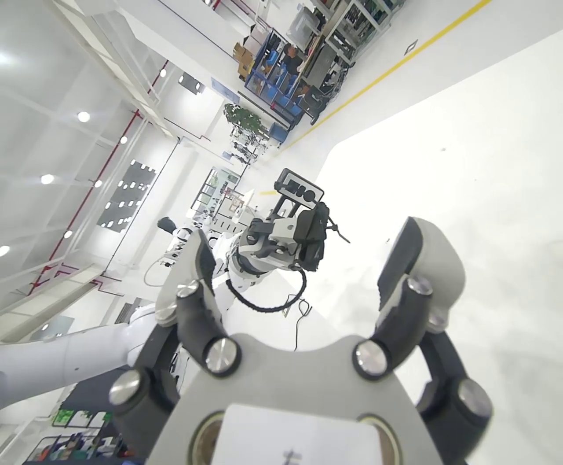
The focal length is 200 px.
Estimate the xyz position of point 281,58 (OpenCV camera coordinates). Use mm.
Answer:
(-354, -3265, 4028)

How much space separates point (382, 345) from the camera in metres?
0.063

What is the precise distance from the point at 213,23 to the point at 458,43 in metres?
4.747

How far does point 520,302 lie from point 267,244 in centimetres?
28.0

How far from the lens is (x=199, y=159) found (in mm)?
6079

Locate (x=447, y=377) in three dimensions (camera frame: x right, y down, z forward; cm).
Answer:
(4.8, 5.2, 6.3)

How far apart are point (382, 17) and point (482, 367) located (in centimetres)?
443.5

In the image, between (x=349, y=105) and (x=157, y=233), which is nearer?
(x=349, y=105)

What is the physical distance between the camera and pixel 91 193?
5117 mm

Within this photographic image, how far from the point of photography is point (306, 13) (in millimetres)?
3393

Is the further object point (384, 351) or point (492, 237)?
point (492, 237)

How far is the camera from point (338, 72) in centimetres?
357.6

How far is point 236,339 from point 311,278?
50.9cm

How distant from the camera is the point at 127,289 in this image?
5454mm

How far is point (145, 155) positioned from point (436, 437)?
24.452 ft

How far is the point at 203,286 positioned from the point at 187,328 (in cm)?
1.9

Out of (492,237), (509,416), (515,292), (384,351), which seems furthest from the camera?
(492,237)

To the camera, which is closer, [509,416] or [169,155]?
[509,416]

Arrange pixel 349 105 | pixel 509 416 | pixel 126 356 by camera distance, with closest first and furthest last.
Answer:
pixel 509 416, pixel 126 356, pixel 349 105

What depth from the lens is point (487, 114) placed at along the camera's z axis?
34.0 centimetres

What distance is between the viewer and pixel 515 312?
0.698 ft

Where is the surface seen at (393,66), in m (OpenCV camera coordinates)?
(1.070, -1.710, 2.224)

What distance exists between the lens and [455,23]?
1648mm
